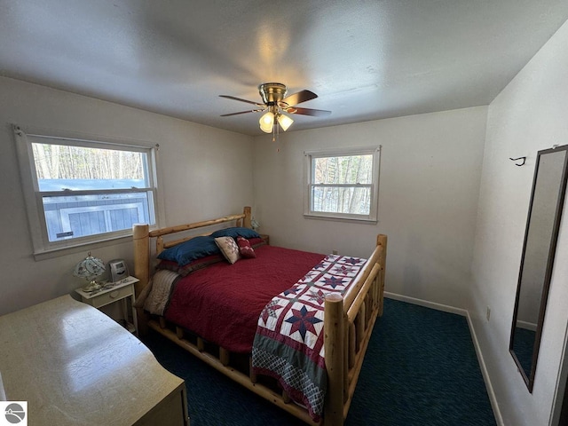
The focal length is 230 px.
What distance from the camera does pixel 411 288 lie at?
3104 millimetres

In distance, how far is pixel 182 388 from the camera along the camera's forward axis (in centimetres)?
105

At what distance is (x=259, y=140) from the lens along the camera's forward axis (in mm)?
4086

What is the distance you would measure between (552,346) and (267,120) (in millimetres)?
2107

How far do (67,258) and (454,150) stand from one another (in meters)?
4.22

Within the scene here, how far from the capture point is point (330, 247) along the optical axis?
142 inches

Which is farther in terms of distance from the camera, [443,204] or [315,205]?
[315,205]

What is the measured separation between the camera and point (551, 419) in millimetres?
1039

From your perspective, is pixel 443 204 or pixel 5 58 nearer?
pixel 5 58

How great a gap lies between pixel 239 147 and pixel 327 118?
1.61 m

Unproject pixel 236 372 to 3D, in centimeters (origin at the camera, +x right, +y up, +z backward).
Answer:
(-39, -130, -186)

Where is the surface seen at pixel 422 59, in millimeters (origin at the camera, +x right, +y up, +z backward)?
(950, 1053, -1560)

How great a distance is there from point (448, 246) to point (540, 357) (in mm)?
1814

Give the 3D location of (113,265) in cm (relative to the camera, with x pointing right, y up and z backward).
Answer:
(-174, -54, -232)

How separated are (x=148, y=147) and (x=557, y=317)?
3.54m

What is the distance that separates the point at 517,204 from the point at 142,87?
10.1ft

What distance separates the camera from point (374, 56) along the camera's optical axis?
1.52m

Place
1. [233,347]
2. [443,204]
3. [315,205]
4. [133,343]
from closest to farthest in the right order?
[133,343], [233,347], [443,204], [315,205]

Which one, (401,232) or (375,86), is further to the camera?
(401,232)

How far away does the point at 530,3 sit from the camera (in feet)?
3.50

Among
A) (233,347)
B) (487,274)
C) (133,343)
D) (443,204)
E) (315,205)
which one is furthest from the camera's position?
(315,205)

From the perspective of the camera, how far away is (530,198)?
141 centimetres

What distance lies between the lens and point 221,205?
3.65 meters
